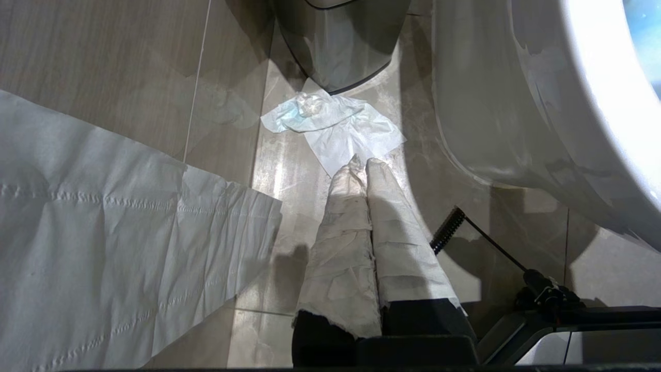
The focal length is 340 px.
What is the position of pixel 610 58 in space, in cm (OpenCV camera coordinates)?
(20.1, -9.3, 22.9)

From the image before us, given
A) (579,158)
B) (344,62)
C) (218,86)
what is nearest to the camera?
(579,158)

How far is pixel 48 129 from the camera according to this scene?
9.9 cm

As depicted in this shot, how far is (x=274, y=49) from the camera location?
716 mm

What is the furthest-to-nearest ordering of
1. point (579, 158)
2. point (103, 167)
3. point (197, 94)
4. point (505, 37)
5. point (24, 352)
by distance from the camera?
1. point (197, 94)
2. point (505, 37)
3. point (579, 158)
4. point (103, 167)
5. point (24, 352)

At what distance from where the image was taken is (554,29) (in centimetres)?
24.8

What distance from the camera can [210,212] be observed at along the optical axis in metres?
0.230

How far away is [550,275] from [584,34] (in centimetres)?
56.8

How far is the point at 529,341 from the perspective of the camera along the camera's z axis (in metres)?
0.386

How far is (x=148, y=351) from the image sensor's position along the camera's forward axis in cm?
17.7

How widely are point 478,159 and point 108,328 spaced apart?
62.1cm

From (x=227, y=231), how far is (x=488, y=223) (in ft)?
1.863

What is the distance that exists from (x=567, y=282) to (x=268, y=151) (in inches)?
25.81

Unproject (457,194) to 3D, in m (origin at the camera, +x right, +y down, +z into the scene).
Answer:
(0.266, 0.009, 0.671)

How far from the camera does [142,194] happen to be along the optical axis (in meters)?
0.151

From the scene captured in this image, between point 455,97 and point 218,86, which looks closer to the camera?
point 218,86

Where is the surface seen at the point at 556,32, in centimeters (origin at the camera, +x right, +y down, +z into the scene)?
(17.5, -11.9, 24.6)

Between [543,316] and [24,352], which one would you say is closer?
[24,352]

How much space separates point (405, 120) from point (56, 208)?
650 millimetres

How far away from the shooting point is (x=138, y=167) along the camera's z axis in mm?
144

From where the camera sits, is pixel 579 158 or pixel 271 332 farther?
pixel 271 332

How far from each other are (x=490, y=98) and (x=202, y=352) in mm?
587

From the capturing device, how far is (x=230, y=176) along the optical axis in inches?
21.69
